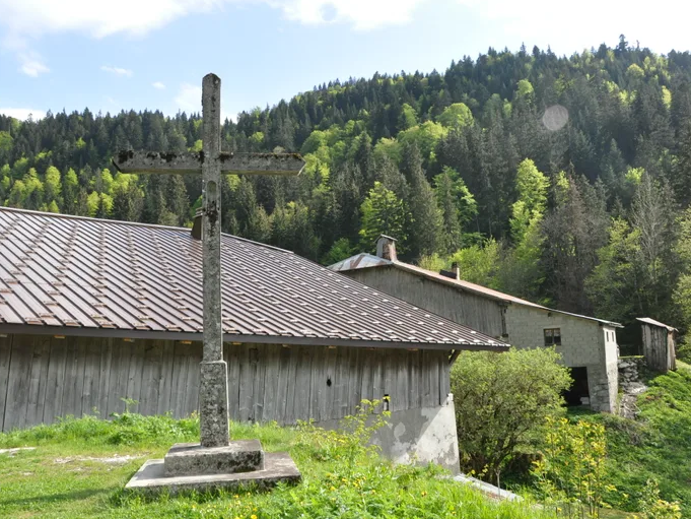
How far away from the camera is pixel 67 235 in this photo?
14.3 metres

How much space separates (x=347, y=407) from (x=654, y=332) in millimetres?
28340

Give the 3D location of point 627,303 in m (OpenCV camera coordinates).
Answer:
(22.24, 3.44, 44.32)

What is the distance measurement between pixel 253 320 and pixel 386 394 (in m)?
3.90

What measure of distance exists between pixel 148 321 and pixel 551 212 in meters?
64.4

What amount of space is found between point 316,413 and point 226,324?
2.92 meters

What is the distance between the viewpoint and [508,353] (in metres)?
23.4

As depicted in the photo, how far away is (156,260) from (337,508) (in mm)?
11138

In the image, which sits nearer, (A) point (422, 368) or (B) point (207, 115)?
(B) point (207, 115)

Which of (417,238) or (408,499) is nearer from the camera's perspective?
(408,499)

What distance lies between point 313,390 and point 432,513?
7845mm

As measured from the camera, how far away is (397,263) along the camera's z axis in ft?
116

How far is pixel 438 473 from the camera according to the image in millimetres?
6417

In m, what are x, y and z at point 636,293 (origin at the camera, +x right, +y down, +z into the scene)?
(22.88, 2.63, 44.15)

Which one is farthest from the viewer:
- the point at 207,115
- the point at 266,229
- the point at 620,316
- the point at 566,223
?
the point at 266,229

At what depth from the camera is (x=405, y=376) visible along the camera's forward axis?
45.7 feet

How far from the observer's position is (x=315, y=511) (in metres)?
4.15

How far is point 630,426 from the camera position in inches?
1032

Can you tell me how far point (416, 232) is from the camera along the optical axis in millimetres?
65149

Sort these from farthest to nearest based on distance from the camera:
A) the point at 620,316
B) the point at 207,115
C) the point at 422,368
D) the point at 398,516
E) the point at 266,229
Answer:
the point at 266,229, the point at 620,316, the point at 422,368, the point at 207,115, the point at 398,516

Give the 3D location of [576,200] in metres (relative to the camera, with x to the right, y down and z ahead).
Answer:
(23.66, -6.02, 57.61)

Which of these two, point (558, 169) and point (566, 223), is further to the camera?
point (558, 169)

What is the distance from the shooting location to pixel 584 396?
31234 mm
